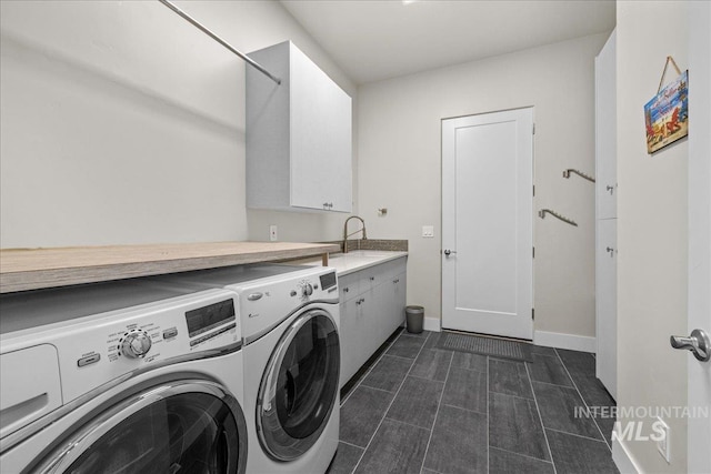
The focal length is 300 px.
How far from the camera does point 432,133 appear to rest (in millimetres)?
3252

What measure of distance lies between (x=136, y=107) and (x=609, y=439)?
2873 millimetres

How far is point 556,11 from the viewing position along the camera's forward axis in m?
2.38

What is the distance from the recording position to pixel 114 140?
51.6 inches

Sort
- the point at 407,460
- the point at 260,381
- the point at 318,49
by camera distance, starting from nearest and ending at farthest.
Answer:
1. the point at 260,381
2. the point at 407,460
3. the point at 318,49

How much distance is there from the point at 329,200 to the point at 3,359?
1924 millimetres

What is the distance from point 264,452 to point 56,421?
0.65 m

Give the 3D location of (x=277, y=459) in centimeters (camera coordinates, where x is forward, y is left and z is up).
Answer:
(102, 27, -75)

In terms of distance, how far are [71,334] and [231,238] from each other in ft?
4.60

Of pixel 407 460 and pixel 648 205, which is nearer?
pixel 648 205

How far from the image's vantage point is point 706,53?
0.58 meters

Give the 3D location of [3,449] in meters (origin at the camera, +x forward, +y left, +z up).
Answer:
(0.43, 0.50, -0.30)

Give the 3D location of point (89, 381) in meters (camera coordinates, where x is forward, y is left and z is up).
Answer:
(0.53, 0.47, -0.26)

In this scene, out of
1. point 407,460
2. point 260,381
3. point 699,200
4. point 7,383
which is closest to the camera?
point 7,383

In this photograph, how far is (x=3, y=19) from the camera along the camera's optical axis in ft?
3.30

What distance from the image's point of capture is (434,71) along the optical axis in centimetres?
324

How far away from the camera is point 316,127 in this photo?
209cm

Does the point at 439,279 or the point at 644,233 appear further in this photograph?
the point at 439,279

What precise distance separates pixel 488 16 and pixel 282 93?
1861 millimetres

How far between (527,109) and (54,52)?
333 cm

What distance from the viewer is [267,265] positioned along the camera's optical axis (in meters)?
1.40

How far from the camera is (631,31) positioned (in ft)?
4.18

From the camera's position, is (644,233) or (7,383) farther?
(644,233)
